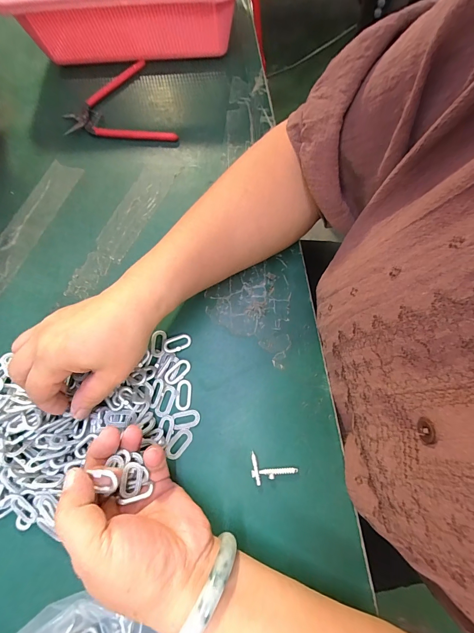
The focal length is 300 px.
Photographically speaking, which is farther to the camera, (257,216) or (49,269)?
(49,269)

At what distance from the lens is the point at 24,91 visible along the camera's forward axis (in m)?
0.396

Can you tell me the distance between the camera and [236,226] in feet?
0.821

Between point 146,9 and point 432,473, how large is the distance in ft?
1.644

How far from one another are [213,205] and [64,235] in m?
0.187

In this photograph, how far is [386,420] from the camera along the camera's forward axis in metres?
0.195

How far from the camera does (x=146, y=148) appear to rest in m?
0.364

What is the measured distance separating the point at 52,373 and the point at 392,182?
26.2cm

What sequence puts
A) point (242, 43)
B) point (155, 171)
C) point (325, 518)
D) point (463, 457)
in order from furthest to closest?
1. point (242, 43)
2. point (155, 171)
3. point (325, 518)
4. point (463, 457)

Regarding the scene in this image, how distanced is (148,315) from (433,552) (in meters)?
0.222

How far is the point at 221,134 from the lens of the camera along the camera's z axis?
1.208ft

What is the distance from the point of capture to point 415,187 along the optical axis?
7.43 inches

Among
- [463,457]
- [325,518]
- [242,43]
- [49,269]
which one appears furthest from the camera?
[242,43]

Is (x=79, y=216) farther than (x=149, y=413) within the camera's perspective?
Yes

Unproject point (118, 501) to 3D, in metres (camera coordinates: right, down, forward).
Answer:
(-0.083, 0.130, 0.213)

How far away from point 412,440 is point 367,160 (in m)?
0.192

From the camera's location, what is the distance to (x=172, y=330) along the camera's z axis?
0.956 ft

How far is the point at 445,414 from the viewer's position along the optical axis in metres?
0.160

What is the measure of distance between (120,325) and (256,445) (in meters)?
0.149

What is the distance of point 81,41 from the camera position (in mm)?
373

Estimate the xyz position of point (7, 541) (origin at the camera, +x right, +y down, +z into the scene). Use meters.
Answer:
(-0.184, 0.181, 0.242)

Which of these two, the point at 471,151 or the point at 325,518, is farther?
the point at 325,518

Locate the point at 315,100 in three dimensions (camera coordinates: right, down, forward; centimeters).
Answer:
(5.7, -15.7, 21.9)
